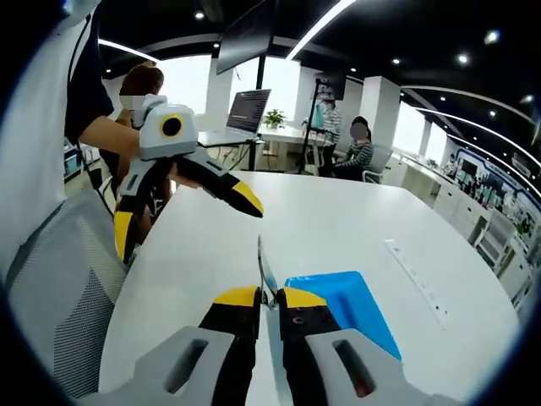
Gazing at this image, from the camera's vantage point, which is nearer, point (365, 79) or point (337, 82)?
point (337, 82)

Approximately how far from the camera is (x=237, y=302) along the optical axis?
84 millimetres

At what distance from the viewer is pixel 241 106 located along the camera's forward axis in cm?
83.9

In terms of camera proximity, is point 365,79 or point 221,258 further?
point 365,79

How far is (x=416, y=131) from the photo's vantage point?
366.6 cm

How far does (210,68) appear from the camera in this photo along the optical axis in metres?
3.122

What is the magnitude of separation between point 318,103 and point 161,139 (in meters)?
1.912

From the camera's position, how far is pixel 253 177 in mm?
671

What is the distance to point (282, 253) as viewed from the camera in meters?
0.340

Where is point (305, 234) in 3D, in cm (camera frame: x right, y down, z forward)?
(7.8, 6.4, 39.9)

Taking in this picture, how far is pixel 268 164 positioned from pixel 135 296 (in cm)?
326.0

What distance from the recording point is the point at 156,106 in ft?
0.485

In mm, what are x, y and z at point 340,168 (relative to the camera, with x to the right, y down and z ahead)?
(832, -459, 2018)

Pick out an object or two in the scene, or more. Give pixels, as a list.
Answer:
- tweezers (265, 270)

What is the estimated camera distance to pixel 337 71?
131.1 cm

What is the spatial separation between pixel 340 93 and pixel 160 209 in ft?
5.891

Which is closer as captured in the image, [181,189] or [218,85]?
[181,189]

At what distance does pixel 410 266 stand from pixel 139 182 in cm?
53.5
